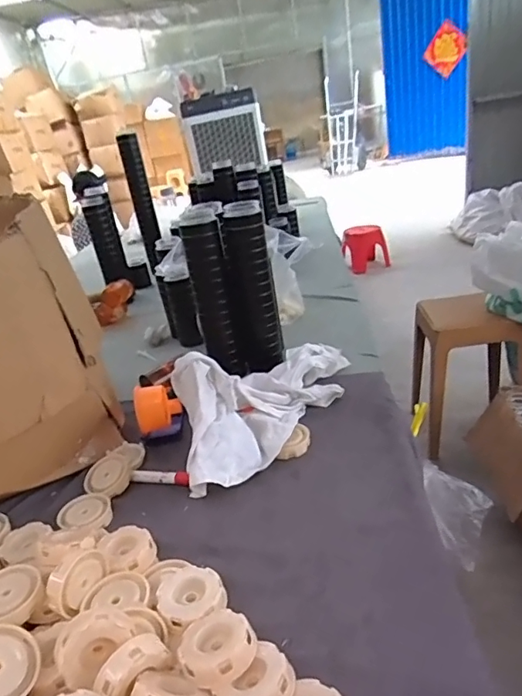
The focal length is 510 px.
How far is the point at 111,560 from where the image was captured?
519 mm

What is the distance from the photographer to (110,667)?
388 millimetres

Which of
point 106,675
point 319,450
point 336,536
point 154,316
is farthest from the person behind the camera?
point 154,316

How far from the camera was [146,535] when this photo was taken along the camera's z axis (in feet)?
1.80

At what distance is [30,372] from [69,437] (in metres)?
0.14

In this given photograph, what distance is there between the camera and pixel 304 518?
0.58m

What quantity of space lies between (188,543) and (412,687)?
0.29 metres

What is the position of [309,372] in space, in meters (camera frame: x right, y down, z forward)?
(0.080, 0.045, 0.851)

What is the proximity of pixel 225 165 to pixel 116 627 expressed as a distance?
1.37m

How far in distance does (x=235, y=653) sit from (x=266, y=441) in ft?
1.11

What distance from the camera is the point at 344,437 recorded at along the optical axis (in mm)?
716

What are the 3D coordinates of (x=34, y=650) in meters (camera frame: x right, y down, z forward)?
(-0.196, 0.262, 0.410)

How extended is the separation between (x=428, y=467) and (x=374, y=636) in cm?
37.2

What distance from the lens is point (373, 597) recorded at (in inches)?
18.30

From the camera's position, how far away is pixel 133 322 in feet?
4.31

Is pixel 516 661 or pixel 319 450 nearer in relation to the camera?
pixel 319 450

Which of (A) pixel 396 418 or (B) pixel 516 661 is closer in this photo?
(A) pixel 396 418

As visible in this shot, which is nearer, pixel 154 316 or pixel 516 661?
pixel 516 661

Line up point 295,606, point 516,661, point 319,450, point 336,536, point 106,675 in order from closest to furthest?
point 106,675 < point 295,606 < point 336,536 < point 319,450 < point 516,661

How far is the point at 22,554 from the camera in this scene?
0.59 metres

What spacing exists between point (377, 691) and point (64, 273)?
0.66 metres

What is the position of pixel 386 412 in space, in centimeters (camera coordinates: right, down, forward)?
(18.7, 10.0, 75.7)

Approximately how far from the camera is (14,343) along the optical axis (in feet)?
2.01
